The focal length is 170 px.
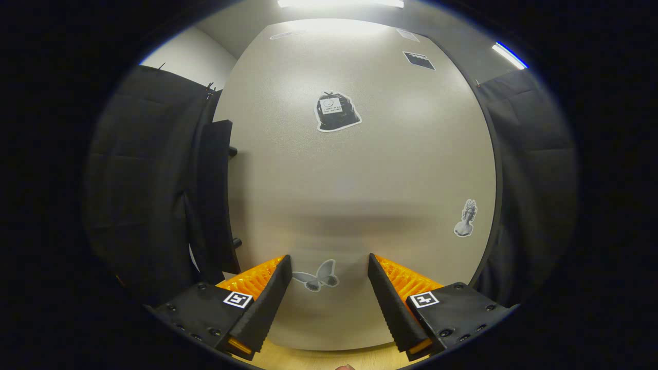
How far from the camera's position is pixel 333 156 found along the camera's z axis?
141mm

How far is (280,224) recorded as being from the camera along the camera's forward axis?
144mm

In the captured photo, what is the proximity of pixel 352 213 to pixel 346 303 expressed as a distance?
12.5 cm

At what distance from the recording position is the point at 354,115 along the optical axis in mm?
140

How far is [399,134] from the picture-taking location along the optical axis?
0.454 ft

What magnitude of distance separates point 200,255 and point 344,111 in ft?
0.820

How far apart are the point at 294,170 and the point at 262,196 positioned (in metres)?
0.041

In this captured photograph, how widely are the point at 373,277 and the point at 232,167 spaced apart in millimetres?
182

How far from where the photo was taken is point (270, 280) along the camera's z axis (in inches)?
3.62

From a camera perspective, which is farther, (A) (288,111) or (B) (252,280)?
(A) (288,111)

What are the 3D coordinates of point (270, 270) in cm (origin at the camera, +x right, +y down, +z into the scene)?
(-5.0, 7.6, 11.2)

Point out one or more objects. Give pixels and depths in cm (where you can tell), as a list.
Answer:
- handle [216,200]
- butterfly sticker [317,279]: 14.3 cm

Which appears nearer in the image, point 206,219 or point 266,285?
point 266,285

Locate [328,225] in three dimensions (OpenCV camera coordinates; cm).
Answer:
(-0.2, 3.7, 14.2)

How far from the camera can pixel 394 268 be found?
4.31 inches

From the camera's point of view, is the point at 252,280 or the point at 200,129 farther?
the point at 200,129

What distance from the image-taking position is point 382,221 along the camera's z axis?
0.140m

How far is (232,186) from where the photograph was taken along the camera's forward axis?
5.74 inches
